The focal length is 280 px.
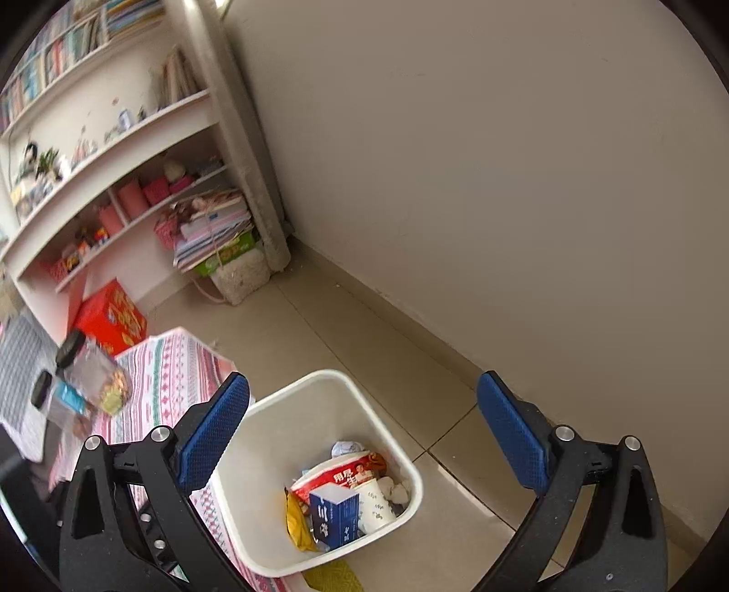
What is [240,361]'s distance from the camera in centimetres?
76.2

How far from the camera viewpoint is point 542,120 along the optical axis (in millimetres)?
188

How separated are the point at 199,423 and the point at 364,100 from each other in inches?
18.48

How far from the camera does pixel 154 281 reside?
1080 millimetres

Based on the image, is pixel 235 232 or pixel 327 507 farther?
pixel 235 232

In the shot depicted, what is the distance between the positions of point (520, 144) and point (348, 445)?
50.7 cm

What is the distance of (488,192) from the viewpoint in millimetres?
299

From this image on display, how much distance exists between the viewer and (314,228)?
0.846 meters

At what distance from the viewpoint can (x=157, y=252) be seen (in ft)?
3.400

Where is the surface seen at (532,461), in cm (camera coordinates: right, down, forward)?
(4.7, 4.6, 5.9)

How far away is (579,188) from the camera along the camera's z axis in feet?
0.645

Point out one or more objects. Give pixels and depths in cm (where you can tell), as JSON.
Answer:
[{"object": "wrapper", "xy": [342, 476], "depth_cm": 39.7}, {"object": "paper cup", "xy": [376, 503], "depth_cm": 33.2}, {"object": "bin", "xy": [292, 419], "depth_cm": 37.0}, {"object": "wall", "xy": [501, 182], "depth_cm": 27.4}, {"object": "blue box", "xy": [335, 519], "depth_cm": 29.3}, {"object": "red box", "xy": [112, 319]}]

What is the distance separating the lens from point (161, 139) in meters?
0.574

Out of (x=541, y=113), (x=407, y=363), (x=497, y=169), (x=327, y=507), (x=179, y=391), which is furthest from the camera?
(x=407, y=363)

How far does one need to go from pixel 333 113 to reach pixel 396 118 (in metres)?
0.176

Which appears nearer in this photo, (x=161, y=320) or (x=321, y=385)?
(x=321, y=385)

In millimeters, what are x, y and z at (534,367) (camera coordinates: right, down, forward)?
(266, 110, 372)

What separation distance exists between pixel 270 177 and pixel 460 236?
775mm
